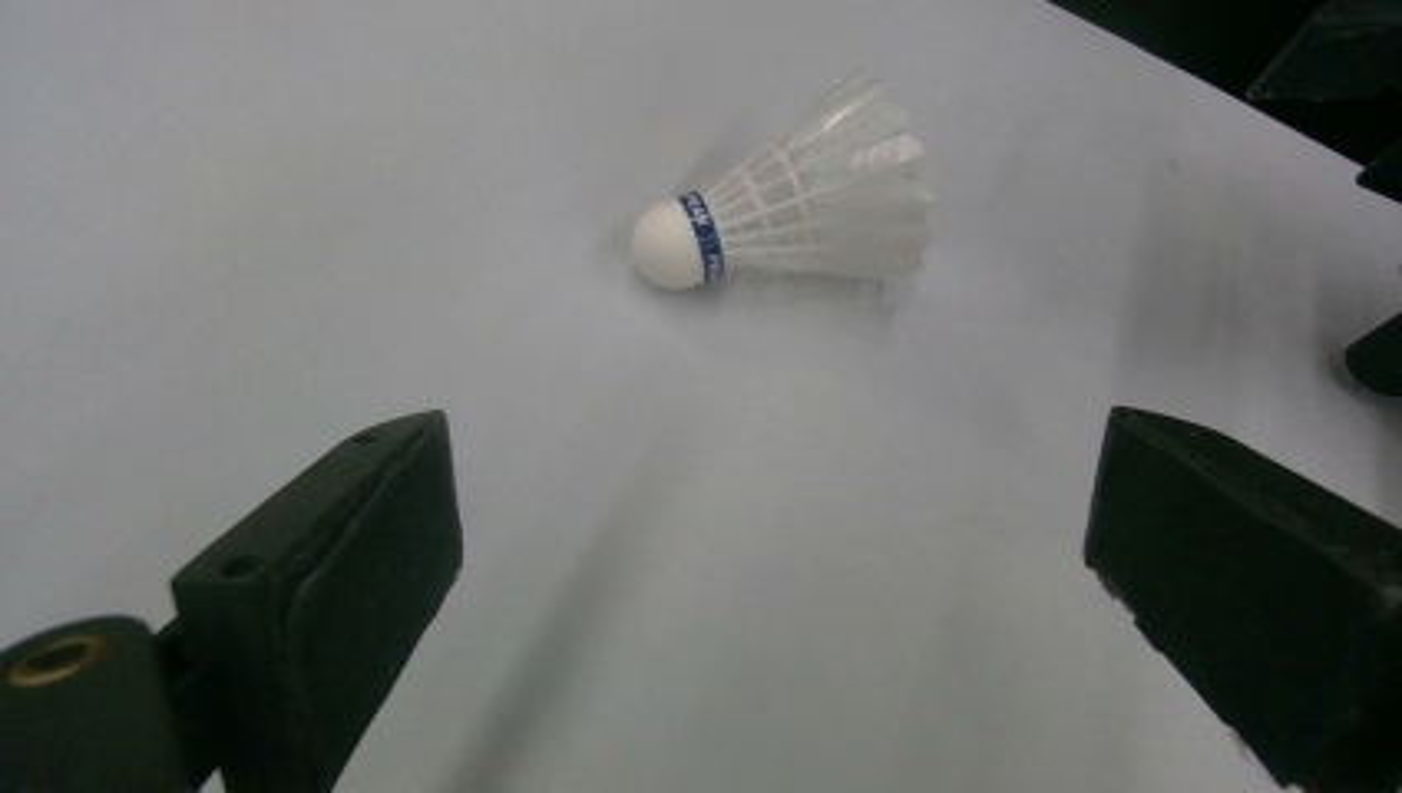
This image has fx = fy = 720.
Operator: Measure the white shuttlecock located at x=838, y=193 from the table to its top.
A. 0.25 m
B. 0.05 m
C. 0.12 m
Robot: B
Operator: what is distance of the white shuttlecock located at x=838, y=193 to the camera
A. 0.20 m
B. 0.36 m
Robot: A
